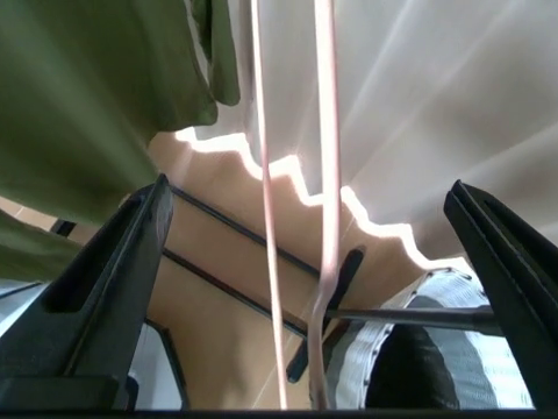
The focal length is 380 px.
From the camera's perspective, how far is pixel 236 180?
1044 mm

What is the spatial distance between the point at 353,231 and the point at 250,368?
0.461 m

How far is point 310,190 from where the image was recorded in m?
1.048

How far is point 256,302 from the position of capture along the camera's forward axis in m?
1.003

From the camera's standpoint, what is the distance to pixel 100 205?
0.531 m

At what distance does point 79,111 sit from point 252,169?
2.250 feet

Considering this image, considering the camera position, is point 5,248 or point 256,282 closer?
point 5,248

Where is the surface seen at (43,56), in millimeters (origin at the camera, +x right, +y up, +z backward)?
(-192, 125, -305)

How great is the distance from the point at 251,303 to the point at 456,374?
506 millimetres

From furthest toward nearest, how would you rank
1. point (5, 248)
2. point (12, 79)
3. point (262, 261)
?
point (262, 261) → point (5, 248) → point (12, 79)

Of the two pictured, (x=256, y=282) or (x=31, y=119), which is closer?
(x=31, y=119)

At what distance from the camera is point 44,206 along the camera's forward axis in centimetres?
43.3

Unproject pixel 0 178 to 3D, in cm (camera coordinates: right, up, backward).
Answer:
(-26.4, 2.9, -35.6)

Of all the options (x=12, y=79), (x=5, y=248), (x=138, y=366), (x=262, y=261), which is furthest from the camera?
(x=262, y=261)

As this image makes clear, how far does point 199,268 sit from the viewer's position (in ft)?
3.289

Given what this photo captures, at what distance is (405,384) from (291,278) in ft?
1.242

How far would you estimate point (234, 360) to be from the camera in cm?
97.5

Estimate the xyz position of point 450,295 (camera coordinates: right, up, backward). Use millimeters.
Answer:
(310, -155, -673)

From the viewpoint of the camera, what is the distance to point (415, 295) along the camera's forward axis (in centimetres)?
72.3

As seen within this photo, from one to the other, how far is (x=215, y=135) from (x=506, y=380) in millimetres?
864

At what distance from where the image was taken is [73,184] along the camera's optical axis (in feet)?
1.525

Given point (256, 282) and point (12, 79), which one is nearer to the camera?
point (12, 79)

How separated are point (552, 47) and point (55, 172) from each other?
560 millimetres
